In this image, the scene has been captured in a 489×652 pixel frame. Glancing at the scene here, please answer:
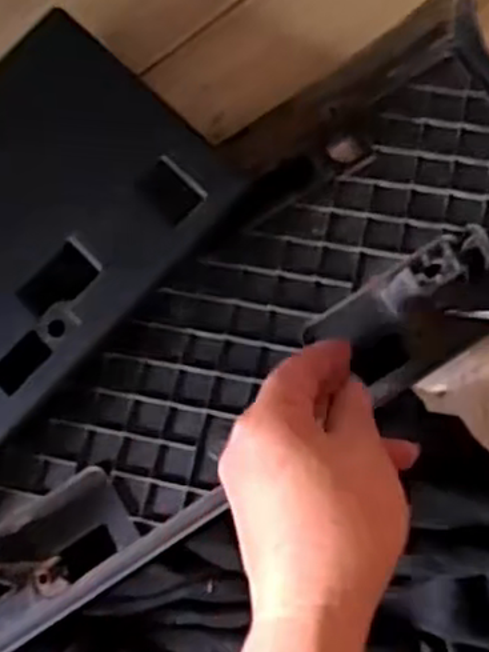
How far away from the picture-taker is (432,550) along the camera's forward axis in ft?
1.461

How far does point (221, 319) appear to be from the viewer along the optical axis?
0.478m

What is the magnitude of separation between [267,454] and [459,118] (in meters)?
0.232

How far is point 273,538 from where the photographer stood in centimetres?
34.9

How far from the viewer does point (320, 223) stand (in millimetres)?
485

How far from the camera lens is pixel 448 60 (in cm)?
49.3

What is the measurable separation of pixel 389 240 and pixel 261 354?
3.54 inches

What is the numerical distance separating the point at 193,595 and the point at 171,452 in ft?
0.236

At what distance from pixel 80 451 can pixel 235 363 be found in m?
0.091

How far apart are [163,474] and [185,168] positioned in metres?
0.151

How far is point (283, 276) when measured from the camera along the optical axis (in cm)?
47.8

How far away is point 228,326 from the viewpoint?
476mm

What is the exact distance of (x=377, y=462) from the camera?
0.367 meters

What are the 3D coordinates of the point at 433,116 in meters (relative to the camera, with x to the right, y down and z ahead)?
(0.103, -0.113, 0.489)

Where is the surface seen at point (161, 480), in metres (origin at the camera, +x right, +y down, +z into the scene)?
(-0.041, 0.077, 0.455)

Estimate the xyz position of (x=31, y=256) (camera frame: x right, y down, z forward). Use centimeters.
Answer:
(-10.3, -3.4, 44.3)

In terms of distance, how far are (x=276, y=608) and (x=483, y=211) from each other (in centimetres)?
23.8

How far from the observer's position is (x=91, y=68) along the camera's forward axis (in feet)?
1.531
